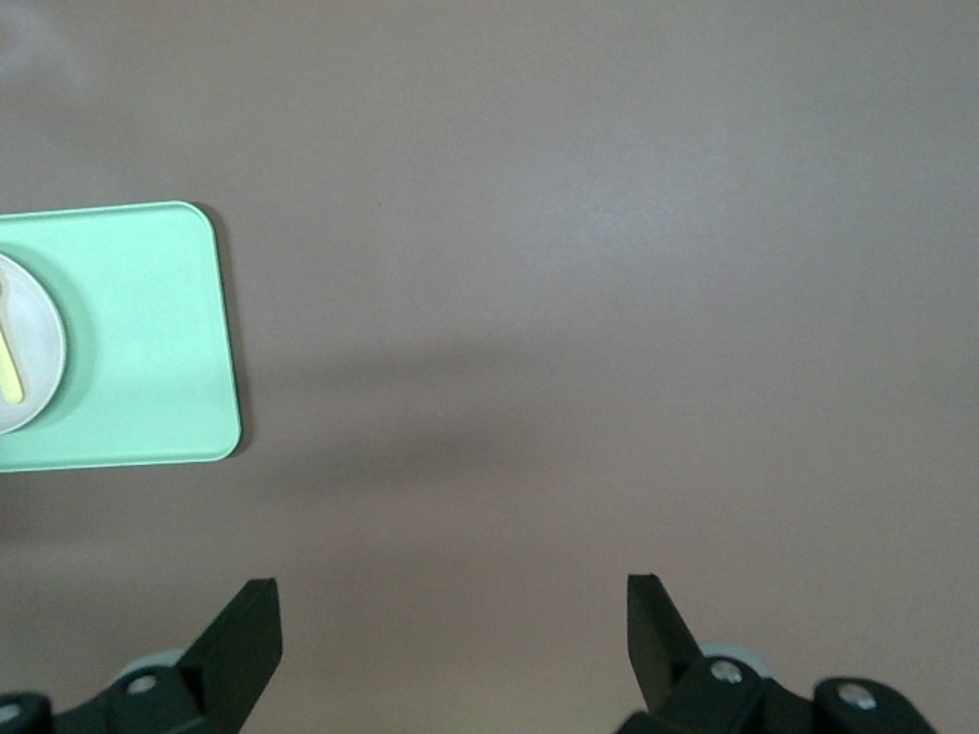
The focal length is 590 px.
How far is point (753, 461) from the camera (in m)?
0.596
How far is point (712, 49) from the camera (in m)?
0.536
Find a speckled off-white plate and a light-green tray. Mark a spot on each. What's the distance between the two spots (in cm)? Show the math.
Speckled off-white plate: pixel (28, 312), depth ≈ 60.8 cm
Light-green tray: pixel (130, 274), depth ≈ 59.7 cm
Offset in the image plane ≈ 11.9 cm
Depth offset = 60.8 - 59.7 = 1.1 cm
Distance = √(offset in the image plane² + depth offset²) = √(11.9² + 1.1²) = 12.0 cm
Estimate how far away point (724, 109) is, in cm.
54.4
